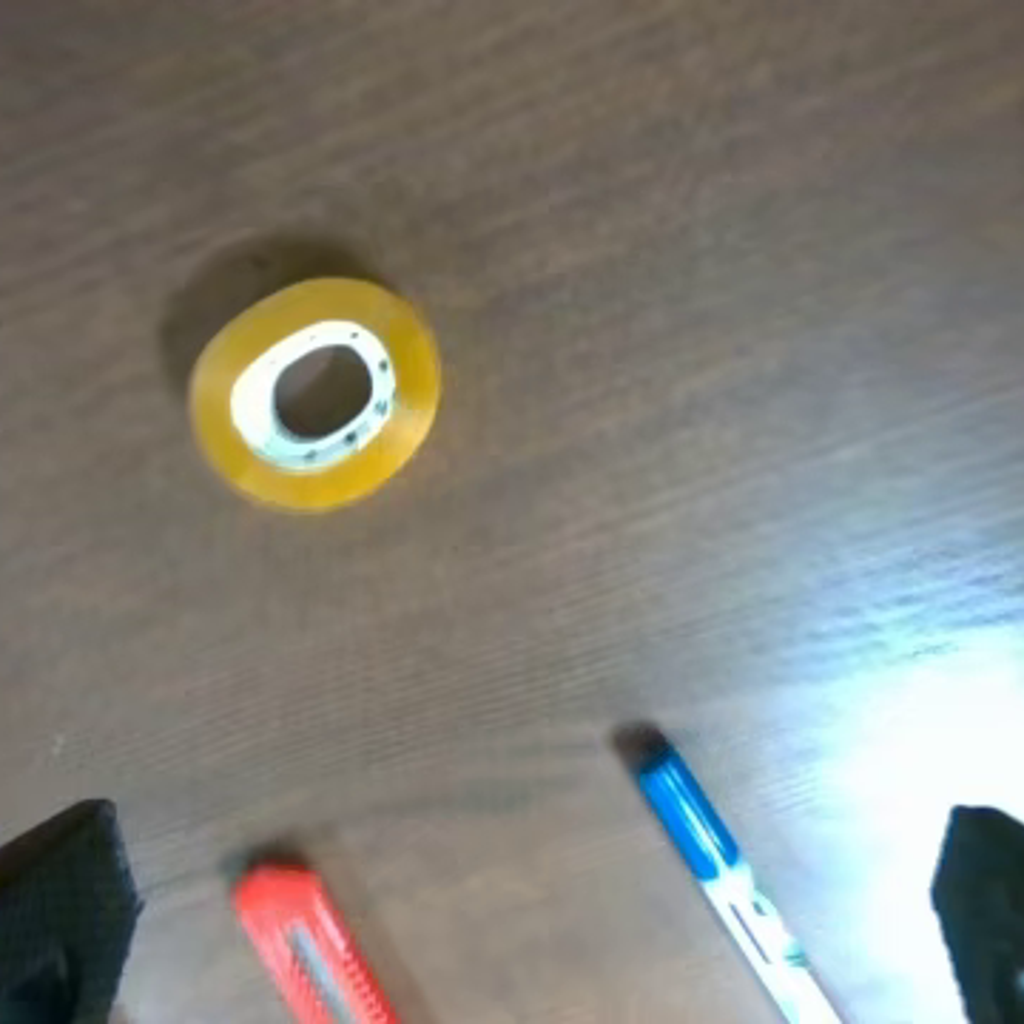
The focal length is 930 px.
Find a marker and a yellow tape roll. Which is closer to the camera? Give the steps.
Marker: pixel (672, 792), depth ≈ 25.3 cm
Yellow tape roll: pixel (300, 470), depth ≈ 22.0 cm
Depths: 22.0 < 25.3
Closer: yellow tape roll
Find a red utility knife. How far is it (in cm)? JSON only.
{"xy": [285, 911], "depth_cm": 26.2}
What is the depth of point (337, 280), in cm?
21.1
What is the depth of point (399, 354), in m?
0.213
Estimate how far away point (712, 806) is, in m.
0.265
